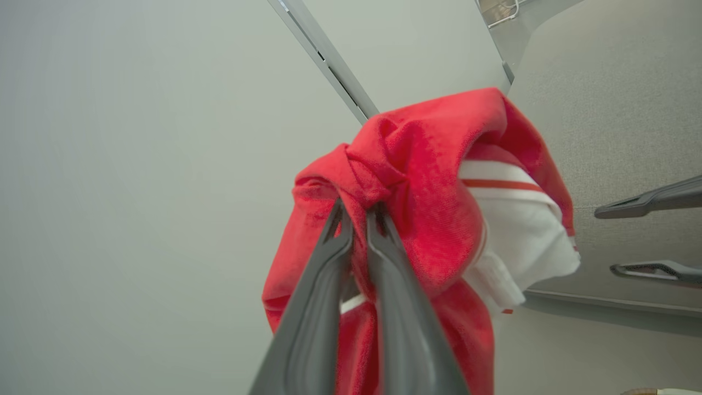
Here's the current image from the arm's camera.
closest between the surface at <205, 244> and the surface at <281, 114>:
surface at <205, 244>
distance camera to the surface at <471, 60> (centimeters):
114.1
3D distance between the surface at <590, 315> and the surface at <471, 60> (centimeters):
102.0
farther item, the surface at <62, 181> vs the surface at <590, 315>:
surface at <590, 315>
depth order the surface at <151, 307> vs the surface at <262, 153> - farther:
surface at <262, 153>
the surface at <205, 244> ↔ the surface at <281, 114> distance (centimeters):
30.9
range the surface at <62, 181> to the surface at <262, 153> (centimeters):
30.5
